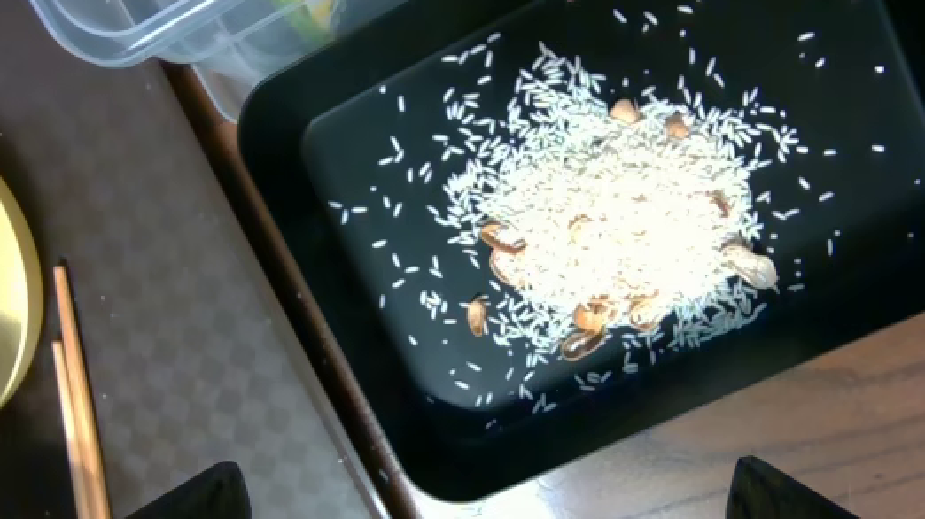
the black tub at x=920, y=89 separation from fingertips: 26.3cm.
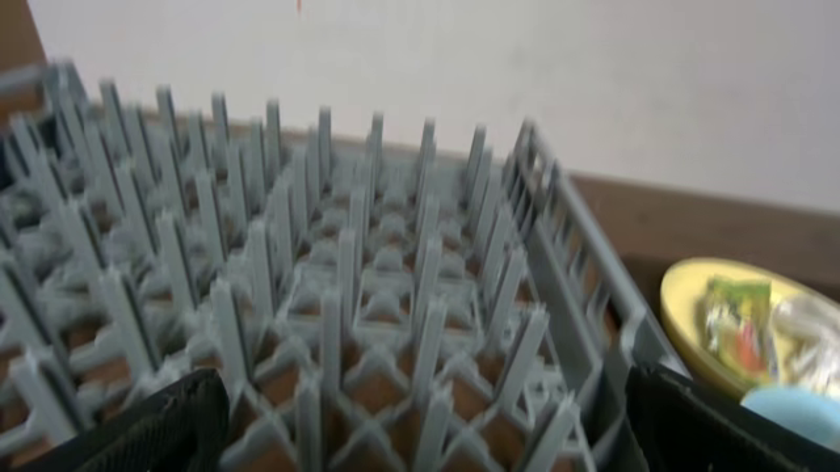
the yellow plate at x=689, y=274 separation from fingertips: 39.9cm.
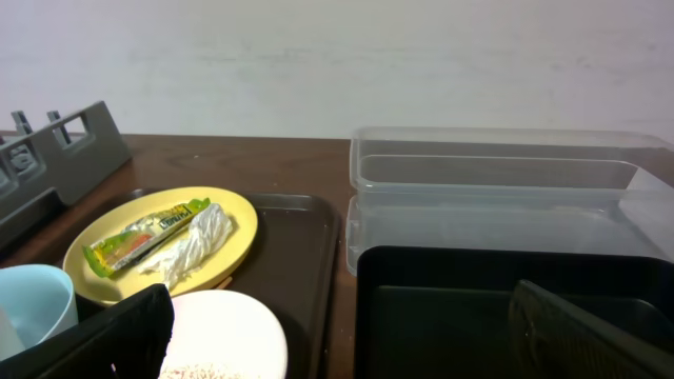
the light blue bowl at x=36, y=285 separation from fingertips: 30.4cm.
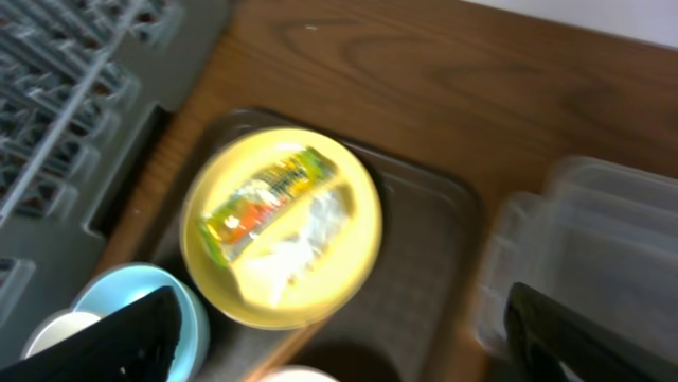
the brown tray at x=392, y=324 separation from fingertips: 22.3cm.
